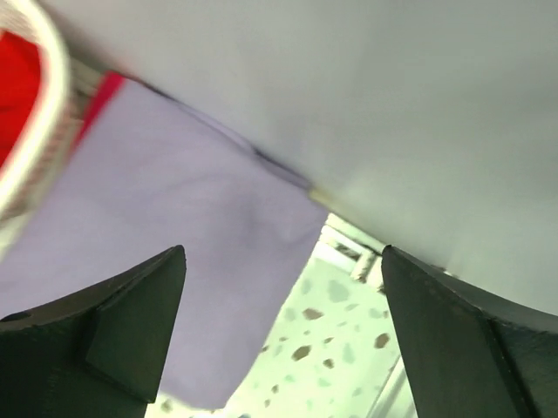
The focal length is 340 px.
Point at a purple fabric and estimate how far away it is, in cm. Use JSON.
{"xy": [153, 180], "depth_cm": 31.7}
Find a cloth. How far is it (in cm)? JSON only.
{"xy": [20, 63], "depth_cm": 30.6}
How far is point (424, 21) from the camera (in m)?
0.10
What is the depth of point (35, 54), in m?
0.31
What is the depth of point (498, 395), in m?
0.07
